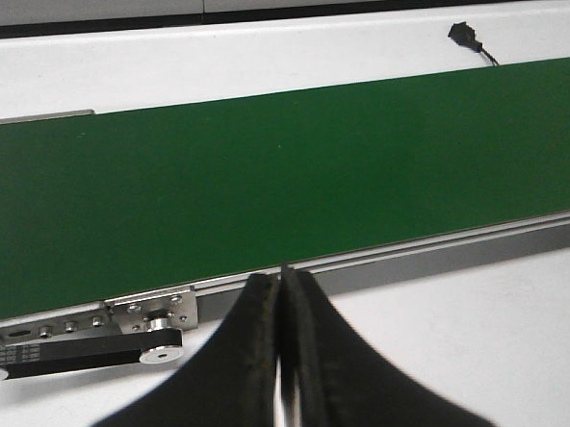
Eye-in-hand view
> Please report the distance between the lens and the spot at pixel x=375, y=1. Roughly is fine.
~565 millimetres
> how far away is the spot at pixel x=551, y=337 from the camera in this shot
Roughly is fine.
~366 millimetres
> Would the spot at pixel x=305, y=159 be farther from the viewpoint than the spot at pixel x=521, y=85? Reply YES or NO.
NO
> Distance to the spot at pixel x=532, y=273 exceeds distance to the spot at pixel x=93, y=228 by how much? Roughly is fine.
~89 millimetres
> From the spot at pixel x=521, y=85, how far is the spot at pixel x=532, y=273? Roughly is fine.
~159 millimetres
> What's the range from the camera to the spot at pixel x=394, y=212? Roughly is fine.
~331 millimetres
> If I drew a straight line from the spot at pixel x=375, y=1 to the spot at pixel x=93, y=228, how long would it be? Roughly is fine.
~439 millimetres
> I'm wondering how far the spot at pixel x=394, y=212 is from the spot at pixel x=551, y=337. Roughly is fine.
~159 millimetres
